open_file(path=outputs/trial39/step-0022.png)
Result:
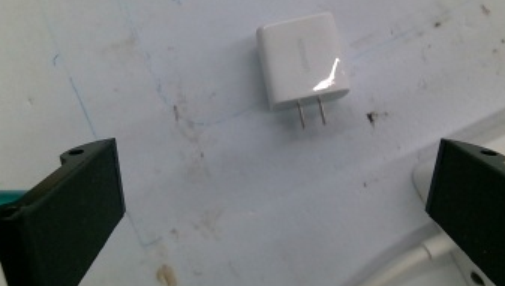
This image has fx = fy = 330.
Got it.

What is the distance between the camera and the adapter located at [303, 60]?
approx. 0.191 metres
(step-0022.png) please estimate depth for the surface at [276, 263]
approx. 0.201 metres
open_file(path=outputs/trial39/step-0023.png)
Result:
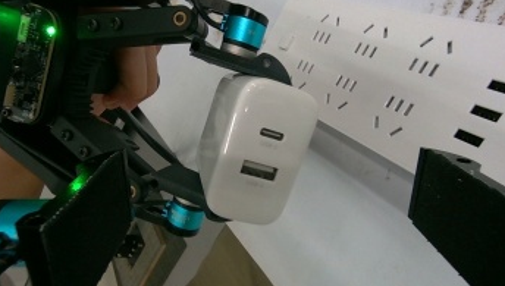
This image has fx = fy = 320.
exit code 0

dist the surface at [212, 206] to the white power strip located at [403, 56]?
approx. 0.159 metres
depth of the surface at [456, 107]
approx. 0.171 metres
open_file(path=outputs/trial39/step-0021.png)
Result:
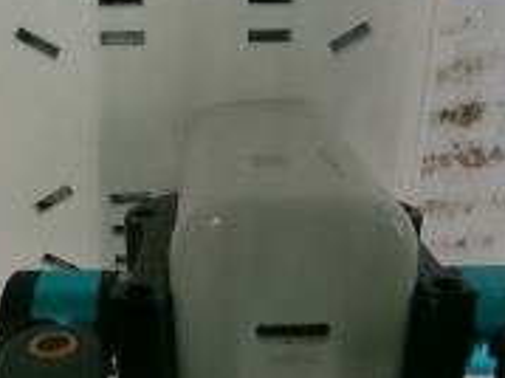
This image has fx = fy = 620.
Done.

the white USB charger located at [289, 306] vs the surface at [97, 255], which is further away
the surface at [97, 255]
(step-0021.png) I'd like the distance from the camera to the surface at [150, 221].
approx. 0.106 metres
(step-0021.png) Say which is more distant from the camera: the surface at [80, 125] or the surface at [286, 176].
the surface at [80, 125]
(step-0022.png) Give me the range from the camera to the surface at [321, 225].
approx. 0.203 metres
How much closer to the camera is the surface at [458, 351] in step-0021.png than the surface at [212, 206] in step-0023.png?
0.026 metres
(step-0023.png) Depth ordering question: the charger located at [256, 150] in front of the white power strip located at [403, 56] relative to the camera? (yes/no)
yes
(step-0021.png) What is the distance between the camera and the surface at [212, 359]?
approx. 0.076 metres
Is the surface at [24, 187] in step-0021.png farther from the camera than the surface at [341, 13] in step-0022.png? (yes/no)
no
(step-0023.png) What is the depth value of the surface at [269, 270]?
approx. 0.263 metres
